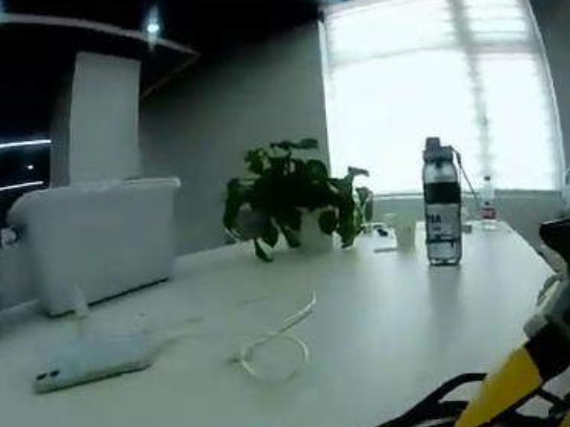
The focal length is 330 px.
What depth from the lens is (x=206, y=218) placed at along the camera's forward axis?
3.39 metres

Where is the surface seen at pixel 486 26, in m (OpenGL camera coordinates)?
(1.406, 1.531, -1.821)

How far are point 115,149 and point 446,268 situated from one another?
285.2 centimetres

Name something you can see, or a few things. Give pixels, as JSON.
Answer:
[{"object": "large overexposed windows", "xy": [533, 83]}]

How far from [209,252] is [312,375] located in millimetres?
1024

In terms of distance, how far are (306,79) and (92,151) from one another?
1.91 meters

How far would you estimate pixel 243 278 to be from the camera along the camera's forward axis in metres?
0.65

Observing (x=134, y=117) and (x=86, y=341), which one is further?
(x=134, y=117)

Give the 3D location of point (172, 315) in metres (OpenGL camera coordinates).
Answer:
(-0.172, -0.145, -0.450)

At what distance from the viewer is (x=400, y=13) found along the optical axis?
221.4cm

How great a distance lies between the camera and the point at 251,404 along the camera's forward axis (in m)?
0.20

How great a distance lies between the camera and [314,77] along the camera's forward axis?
8.606 ft

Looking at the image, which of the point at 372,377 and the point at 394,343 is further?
the point at 394,343

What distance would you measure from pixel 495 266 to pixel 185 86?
151.95 inches

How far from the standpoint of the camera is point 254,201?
34.72 inches

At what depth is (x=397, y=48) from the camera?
2.26 metres

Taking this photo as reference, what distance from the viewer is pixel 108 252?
61.4 cm

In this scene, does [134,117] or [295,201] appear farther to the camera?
[134,117]
